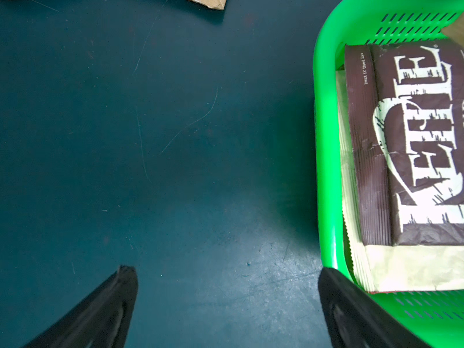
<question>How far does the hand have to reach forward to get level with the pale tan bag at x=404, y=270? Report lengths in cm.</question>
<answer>approximately 4.3 centimetres</answer>
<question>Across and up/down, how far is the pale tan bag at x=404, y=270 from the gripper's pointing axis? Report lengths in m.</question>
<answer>0.143 metres right, 0.052 metres down</answer>
